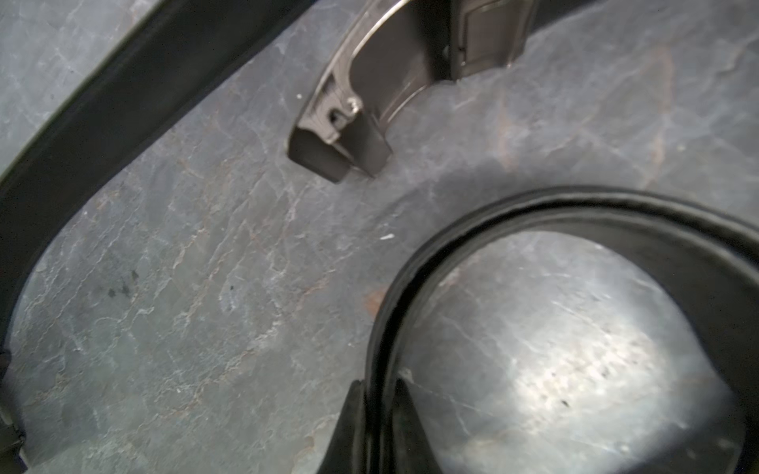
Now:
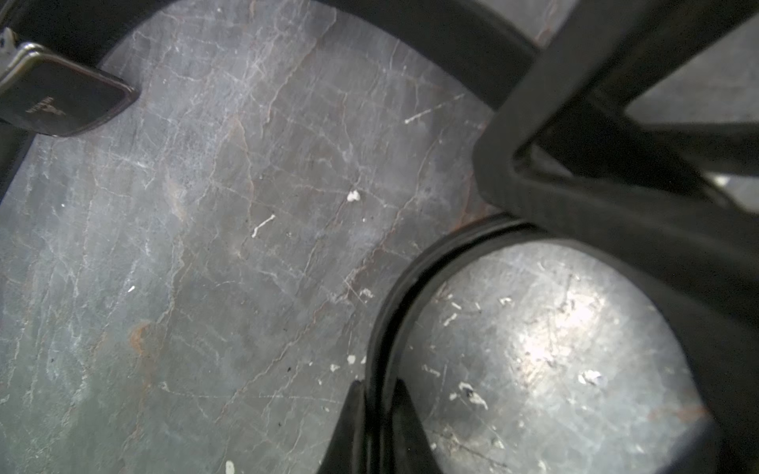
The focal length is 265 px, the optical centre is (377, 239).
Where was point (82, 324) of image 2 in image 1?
[290, 258]
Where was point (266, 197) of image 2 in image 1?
[685, 179]
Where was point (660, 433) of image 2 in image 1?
out of view
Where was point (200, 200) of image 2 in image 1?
[552, 150]
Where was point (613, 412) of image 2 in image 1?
out of view
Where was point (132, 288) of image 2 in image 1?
[388, 236]
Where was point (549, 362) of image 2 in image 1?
out of view
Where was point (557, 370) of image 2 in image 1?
out of view
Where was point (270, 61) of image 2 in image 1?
out of view
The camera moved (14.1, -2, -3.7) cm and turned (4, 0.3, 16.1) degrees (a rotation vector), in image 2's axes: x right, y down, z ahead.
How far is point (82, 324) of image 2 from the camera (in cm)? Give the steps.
In image 1: (290, 258)
Lens distortion: small
Without the rotation = (290, 258) rotated by (-4, -0.3, -16.1) degrees = (299, 300)
Parallax in x = 299 - 82 = 217 px
Pixels from centre = 299 - 377 = -78 px
Depth = (focal length × move right - pixels from centre × move ahead) / parallax = (265 × 14.1 - (-78) × (-3.7)) / 217 = (3736.5 - 288.6) / 217 = 3447.9 / 217 = 15.9 cm
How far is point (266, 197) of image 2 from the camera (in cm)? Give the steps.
In image 1: (685, 179)
Lens distortion: small
Without the rotation = (685, 179) rotated by (-4, -0.3, -16.1) degrees = (649, 118)
Parallax in x = 649 - 266 = 383 px
Pixels from centre = 649 - 377 = 272 px
Depth = (focal length × move right - pixels from centre × move ahead) / parallax = (265 × 14.1 - 272 × (-3.7)) / 383 = (3736.5 - (-1006.4)) / 383 = 4742.9 / 383 = 12.4 cm
